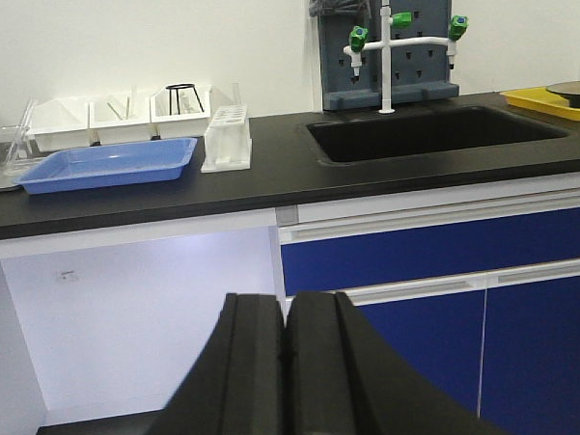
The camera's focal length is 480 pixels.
| measured depth of the yellow tray at pixel (545, 102) | 118.9 cm. |
| measured depth of the point at (448, 301) | 93.6 cm. |
| measured depth of the point at (366, 62) | 143.9 cm. |
| measured depth of the point at (10, 406) | 117.0 cm. |
| measured depth of the point at (67, 203) | 84.2 cm. |
